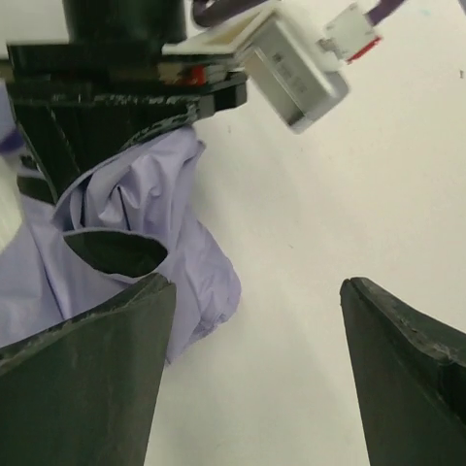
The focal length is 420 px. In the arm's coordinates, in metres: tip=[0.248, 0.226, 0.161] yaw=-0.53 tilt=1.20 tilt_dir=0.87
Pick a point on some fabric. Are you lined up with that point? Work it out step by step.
Fabric: at (126, 203)
Spot straight below the gripper: (195, 307)
Gap right in the picture ~ -0.043 m
Gap up in the picture ~ 0.041 m
Picture right, in the arm's axes = (cos(yaw), sin(yaw)) = (cos(-0.53), sin(-0.53)) = (0.863, -0.506)
Picture up, in the arm's axes = (-sin(yaw), cos(yaw)) = (0.506, 0.863)
Move = gap right * picture right + gap up * picture up = -0.043 * (0.863, -0.506) + 0.041 * (0.506, 0.863) = (-0.016, 0.057) m
New position = tip + move = (0.248, 0.226) + (-0.016, 0.057) = (0.232, 0.283) m
Distance to move = sqrt((-0.016)**2 + 0.057**2) = 0.059 m
Lined up (within 0.02 m)? 0.059 >= 0.02, so no
